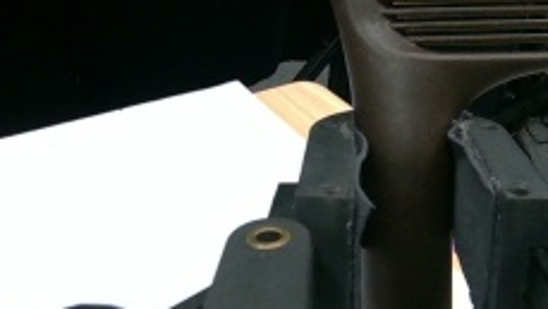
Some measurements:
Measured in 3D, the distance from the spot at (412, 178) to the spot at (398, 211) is 0.007 m.
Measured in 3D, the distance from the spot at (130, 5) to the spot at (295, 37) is 0.472 m.
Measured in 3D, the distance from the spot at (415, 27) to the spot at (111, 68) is 1.079 m.
